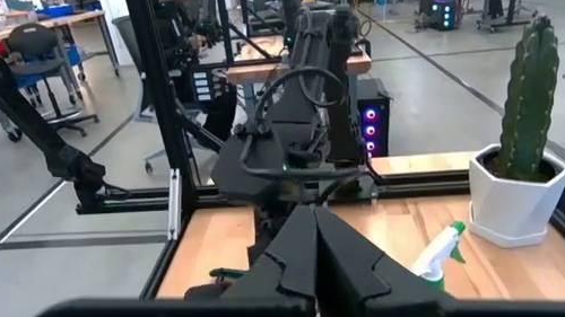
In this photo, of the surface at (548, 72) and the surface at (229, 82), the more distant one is the surface at (229, 82).
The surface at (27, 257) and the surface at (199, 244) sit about 1.90 metres from each other.
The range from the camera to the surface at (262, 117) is 0.33 metres.
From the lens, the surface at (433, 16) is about 6.10 metres away.
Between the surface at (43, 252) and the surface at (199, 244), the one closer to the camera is the surface at (199, 244).
